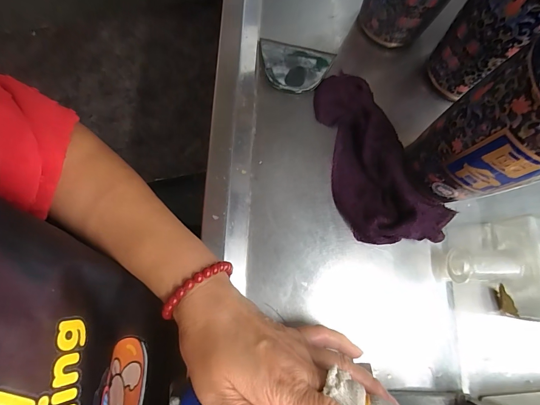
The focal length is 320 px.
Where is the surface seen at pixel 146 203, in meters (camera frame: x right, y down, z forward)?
(-0.102, 0.001, 0.261)

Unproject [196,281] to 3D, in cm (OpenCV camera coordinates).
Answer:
(-5.2, 5.5, 22.6)

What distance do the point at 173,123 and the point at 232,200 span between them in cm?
77.5

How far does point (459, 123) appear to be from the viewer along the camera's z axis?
242mm

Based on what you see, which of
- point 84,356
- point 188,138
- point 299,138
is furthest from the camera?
point 188,138

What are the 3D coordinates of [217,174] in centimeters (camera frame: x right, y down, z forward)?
(-5.1, -2.7, 30.7)

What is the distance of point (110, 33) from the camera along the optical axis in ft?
3.247

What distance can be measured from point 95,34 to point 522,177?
1197 mm

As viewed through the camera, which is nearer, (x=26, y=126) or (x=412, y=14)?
(x=26, y=126)

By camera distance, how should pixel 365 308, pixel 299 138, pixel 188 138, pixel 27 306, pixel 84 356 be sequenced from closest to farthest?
pixel 27 306
pixel 84 356
pixel 365 308
pixel 299 138
pixel 188 138

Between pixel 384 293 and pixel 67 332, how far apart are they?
25.7 cm

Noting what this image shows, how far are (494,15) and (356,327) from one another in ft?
0.940

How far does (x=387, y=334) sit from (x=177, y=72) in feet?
3.043

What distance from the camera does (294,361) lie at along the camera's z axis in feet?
0.682

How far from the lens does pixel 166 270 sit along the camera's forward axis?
0.232 m

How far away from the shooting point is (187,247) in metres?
0.245

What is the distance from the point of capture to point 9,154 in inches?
7.88

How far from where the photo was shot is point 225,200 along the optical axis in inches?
11.89

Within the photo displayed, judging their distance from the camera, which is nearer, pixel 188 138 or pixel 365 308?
pixel 365 308

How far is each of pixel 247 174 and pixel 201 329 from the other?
157 mm

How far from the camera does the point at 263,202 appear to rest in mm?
313

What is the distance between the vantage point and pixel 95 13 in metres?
0.992

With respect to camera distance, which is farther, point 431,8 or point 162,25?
point 162,25
